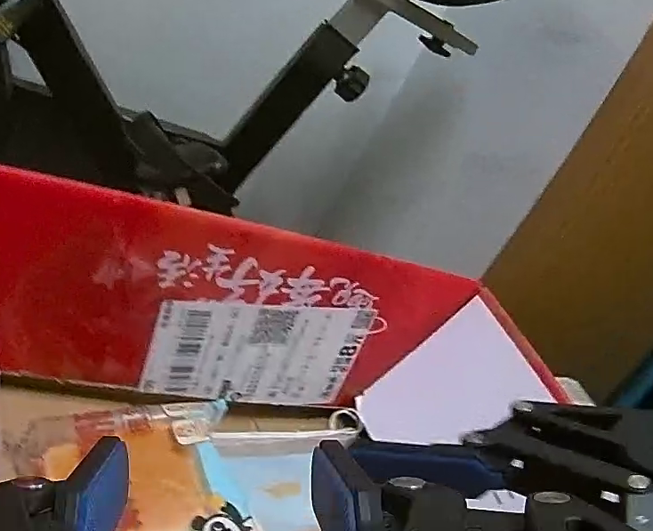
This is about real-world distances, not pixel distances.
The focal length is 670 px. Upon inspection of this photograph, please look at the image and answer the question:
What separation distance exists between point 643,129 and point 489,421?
1.596 ft

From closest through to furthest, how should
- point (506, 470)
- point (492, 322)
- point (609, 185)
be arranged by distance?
point (506, 470)
point (492, 322)
point (609, 185)

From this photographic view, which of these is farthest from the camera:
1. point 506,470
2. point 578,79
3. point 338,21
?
point 338,21

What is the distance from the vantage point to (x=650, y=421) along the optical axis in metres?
0.218

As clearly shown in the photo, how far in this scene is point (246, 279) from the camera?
0.331 meters

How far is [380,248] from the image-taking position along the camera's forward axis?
3.851ft

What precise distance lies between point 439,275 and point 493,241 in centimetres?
52.3

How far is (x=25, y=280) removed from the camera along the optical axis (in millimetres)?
277

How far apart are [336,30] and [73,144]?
0.417 metres

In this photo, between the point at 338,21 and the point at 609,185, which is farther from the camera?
the point at 338,21

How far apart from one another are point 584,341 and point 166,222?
72.3 centimetres

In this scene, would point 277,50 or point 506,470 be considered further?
point 277,50

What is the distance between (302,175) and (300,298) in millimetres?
1008

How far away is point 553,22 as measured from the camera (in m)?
0.913

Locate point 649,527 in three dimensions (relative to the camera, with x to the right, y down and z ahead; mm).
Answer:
(98, 74, 169)

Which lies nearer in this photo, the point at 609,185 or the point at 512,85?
the point at 609,185

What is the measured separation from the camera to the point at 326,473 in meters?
0.128

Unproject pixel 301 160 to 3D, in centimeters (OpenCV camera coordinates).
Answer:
(-4.8, -20.9, 131.9)

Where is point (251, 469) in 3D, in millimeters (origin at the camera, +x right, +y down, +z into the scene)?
(-39, 110, 349)

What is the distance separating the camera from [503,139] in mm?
951

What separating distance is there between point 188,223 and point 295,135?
1.022m

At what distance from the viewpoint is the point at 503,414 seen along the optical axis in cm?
37.0

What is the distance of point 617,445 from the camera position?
8.18 inches
